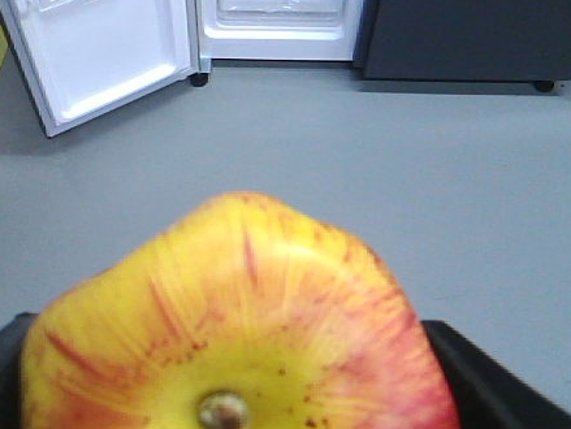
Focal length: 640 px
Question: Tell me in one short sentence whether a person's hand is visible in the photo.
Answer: No, there is no person's hand in view.

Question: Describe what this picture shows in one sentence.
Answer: A red and yellow fruit that looks like an apple is held close to the camera between dark gripper fingers, above a plain grey floor with an open white-lined door and a dark panel at the top.

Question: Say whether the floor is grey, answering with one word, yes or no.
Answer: Yes

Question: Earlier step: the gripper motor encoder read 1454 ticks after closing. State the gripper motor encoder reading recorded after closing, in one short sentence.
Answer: The encoder read 1454 ticks after closing.

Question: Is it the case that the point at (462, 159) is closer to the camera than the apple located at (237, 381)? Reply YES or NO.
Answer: NO

